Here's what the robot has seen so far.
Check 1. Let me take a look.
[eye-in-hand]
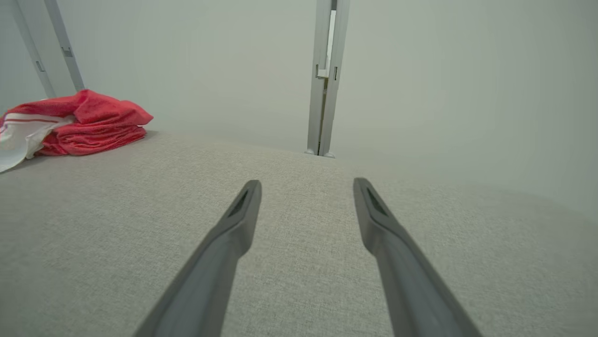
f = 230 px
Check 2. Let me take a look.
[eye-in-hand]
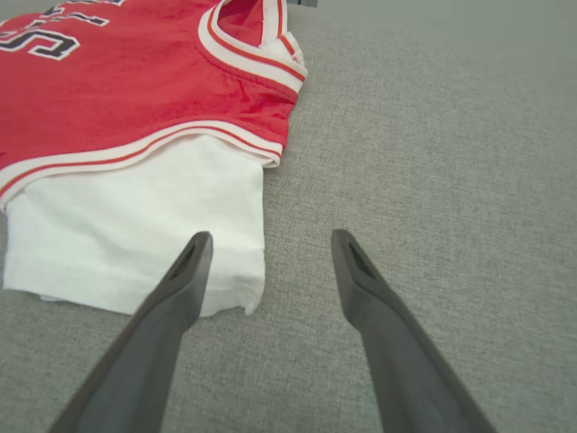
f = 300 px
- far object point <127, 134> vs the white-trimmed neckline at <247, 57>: white-trimmed neckline at <247, 57>
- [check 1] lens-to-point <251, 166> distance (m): 0.39
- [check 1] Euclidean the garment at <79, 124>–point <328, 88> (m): 0.58
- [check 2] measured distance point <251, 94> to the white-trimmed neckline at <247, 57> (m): 0.03
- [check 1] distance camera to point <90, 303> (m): 0.19
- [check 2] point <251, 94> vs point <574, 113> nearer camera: point <251, 94>
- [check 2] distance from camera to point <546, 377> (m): 0.14
